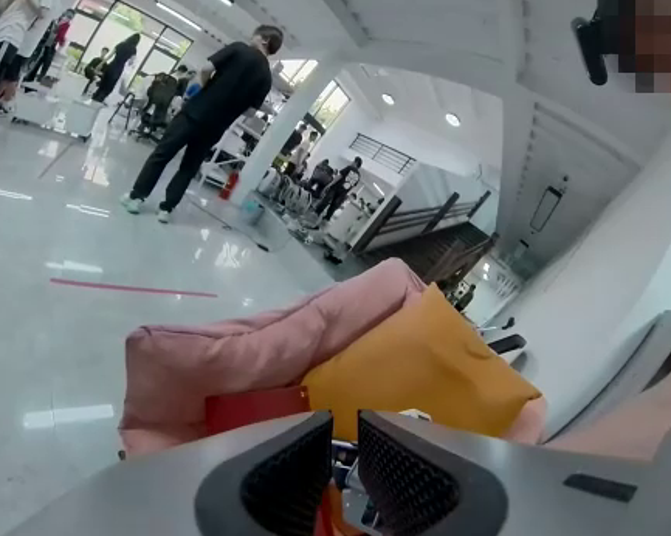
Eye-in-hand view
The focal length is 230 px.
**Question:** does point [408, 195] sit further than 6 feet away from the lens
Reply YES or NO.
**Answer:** YES

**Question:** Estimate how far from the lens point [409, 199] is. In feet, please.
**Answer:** 13.9 feet

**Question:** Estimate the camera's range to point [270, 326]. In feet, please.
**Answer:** 1.6 feet

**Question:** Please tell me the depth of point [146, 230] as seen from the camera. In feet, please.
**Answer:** 4.8 feet

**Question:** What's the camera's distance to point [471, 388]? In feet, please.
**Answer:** 1.3 feet

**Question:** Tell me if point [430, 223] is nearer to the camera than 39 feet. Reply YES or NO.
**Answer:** YES

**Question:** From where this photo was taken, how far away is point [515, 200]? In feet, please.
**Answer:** 10.7 feet

